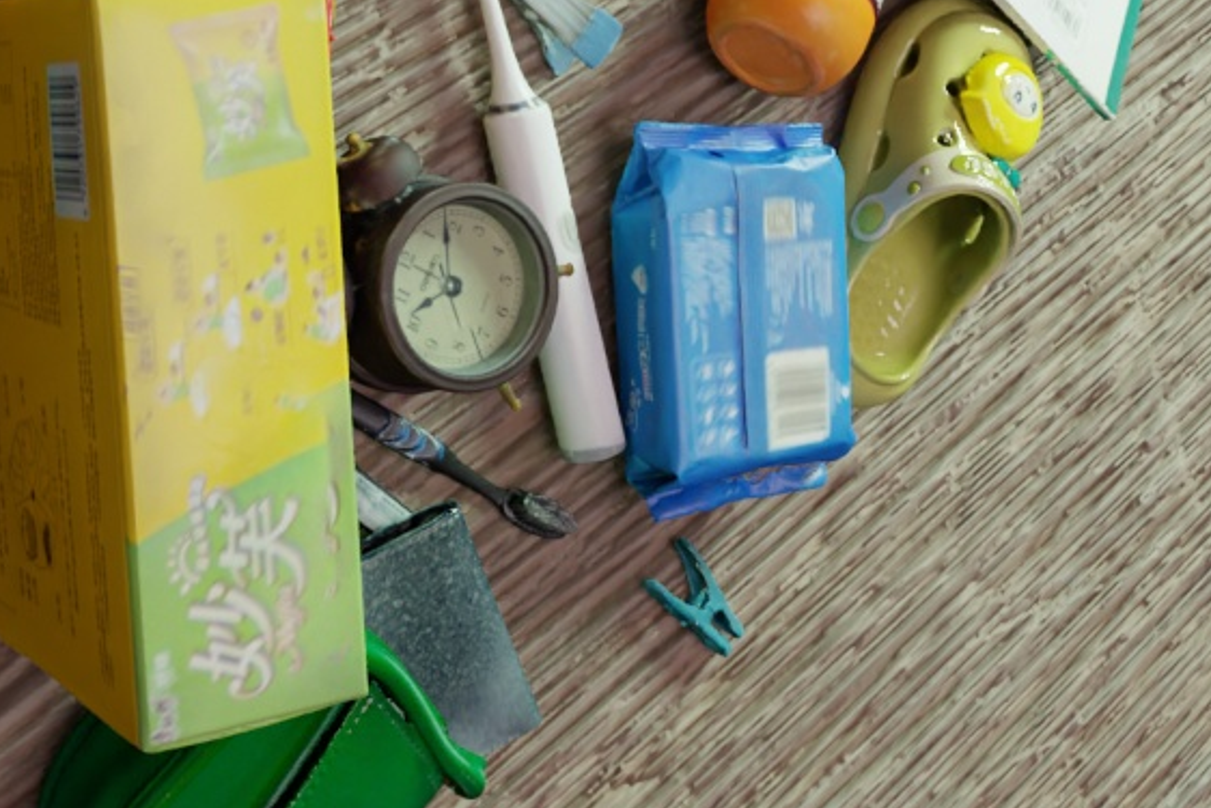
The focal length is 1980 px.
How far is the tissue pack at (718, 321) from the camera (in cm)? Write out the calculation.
Edge pixels: (723, 125), (738, 500)
True size: about 15.1 cm
Apparent size = sqrt((738 - 723)^2 + (500 - 125)^2) = 375 px
Depth = focal length * true size / apparent size = 1980 * 15.1 / 375 = 79.7 cm
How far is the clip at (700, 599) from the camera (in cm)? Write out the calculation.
Edge pixels: (645, 578), (727, 654)
True size: about 4.6 cm
Apparent size = sqrt((727 - 645)^2 + (654 - 578)^2) = 112 px
Depth = focal length * true size / apparent size = 1980 * 4.6 / 112 = 81.3 cm
